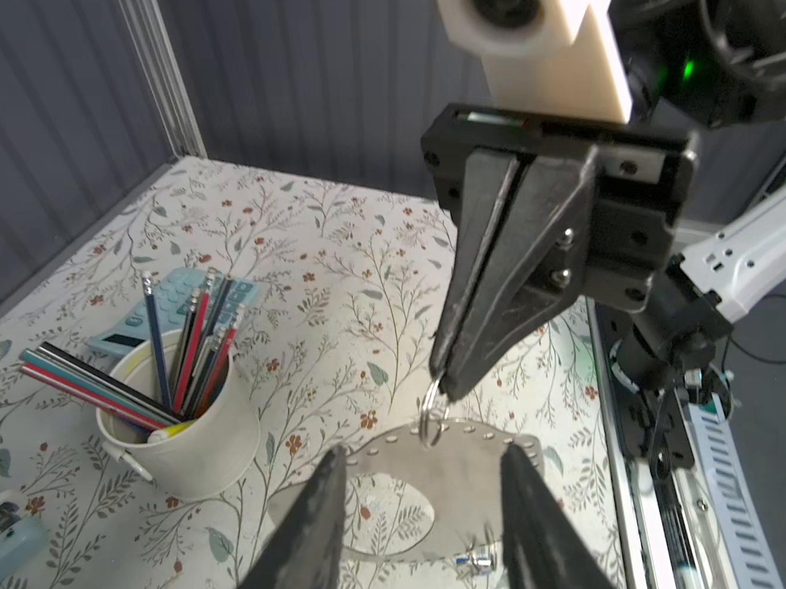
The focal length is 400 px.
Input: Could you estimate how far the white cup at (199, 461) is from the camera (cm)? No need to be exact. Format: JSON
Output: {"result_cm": 32}
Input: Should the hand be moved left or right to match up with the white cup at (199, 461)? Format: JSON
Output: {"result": "left"}
